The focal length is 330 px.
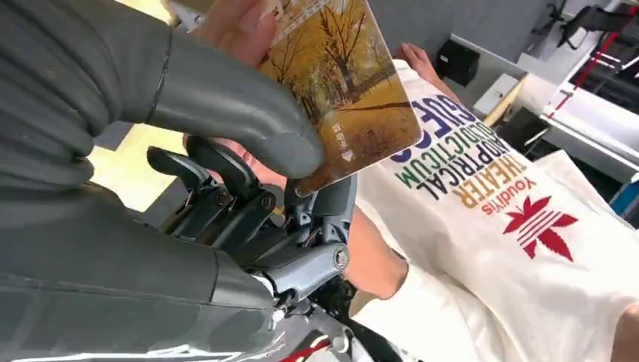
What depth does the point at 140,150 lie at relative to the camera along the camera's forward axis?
1.748ft

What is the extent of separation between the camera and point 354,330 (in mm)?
1784

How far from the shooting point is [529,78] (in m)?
2.534

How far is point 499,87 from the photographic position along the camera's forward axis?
8.416ft

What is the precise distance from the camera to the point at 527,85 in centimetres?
257.1

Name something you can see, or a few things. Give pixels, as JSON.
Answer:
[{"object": "card", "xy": [350, 83]}]

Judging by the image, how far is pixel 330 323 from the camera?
171.0cm
